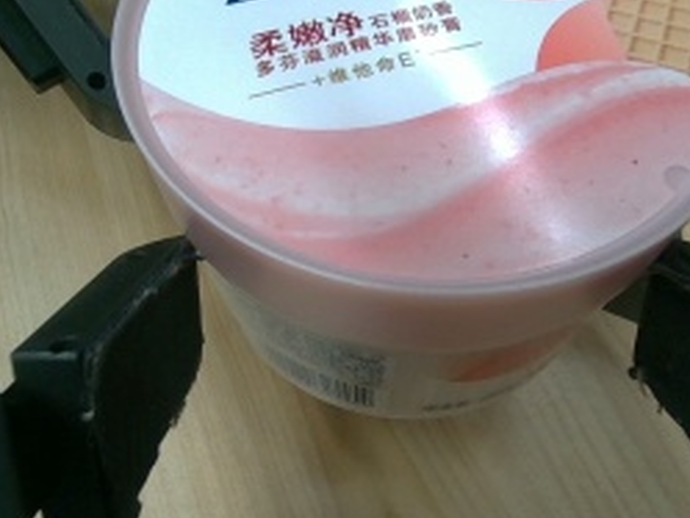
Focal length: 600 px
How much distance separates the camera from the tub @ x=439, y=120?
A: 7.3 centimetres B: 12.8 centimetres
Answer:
A
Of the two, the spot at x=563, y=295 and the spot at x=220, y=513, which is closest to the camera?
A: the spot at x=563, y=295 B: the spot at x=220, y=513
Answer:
A
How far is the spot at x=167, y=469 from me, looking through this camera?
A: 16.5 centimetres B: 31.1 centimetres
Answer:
A
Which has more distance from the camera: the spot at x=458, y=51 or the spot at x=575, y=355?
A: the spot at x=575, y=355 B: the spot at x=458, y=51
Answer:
A
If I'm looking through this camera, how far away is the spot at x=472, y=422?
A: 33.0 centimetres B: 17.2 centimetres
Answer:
B
